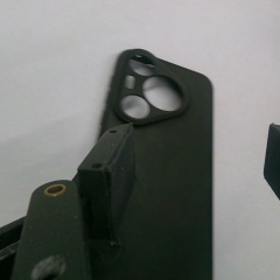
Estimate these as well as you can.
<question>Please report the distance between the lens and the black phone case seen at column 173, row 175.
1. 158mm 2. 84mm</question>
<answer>1. 158mm</answer>
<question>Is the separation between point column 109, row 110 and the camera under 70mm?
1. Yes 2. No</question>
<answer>2. No</answer>
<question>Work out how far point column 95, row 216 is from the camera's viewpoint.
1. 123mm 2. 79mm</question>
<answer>2. 79mm</answer>
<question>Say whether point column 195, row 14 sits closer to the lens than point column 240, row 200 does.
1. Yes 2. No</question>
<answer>2. No</answer>
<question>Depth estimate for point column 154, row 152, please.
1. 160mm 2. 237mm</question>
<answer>1. 160mm</answer>
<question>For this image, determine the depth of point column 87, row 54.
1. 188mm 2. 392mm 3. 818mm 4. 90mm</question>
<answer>1. 188mm</answer>
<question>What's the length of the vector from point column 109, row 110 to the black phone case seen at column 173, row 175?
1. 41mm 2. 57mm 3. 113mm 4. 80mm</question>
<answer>2. 57mm</answer>
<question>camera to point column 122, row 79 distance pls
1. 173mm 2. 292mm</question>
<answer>1. 173mm</answer>
